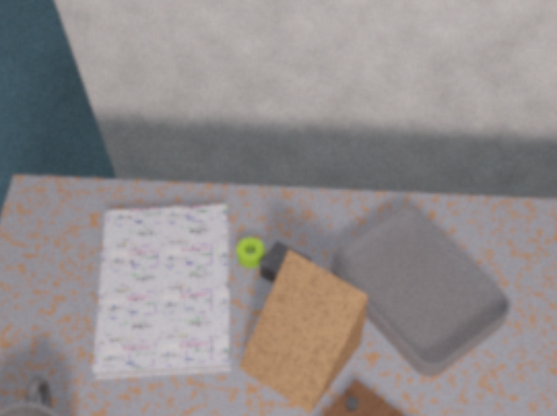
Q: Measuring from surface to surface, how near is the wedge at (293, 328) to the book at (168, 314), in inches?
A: Approx. 0.3 in.
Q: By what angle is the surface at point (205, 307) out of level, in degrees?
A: Approx. 0°.
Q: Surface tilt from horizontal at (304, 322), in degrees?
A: Approx. 47°.
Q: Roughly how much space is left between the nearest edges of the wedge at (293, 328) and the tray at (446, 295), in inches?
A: Approx. 0.9 in.
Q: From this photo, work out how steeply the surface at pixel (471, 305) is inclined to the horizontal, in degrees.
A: Approx. 0°.
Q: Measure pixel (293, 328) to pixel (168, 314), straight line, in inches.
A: Approx. 5.6 in.
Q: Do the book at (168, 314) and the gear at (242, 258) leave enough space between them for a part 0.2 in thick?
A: Yes.
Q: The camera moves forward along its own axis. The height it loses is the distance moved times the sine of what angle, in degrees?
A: Approx. 54°.
